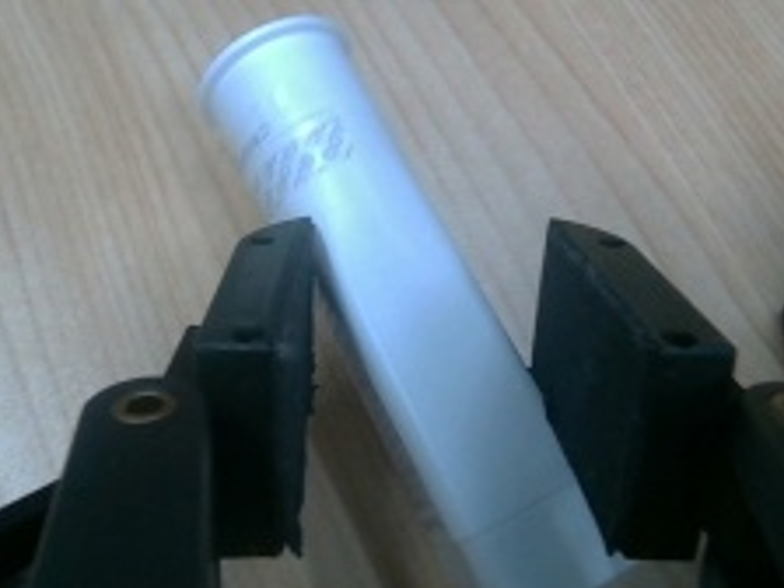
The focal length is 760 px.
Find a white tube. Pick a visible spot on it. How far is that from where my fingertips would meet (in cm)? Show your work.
Where the fingertips would meet: at (412, 295), depth ≈ 11.2 cm
White tube: at (285, 96), depth ≈ 11.2 cm
Forward = object depth − fingertip depth = 11.2 − 11.2 = 0.0 cm
Right of the fingertips ≈ -1.9 cm
Down from the fingertips ≈ -2.9 cm
Distance = √(forward² + right² + down²) = √(0.0² + (-1.9)² + (-2.9)²) = 3.5 cm
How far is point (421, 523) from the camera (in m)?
0.11
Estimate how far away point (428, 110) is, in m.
0.14
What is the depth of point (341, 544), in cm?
10.7
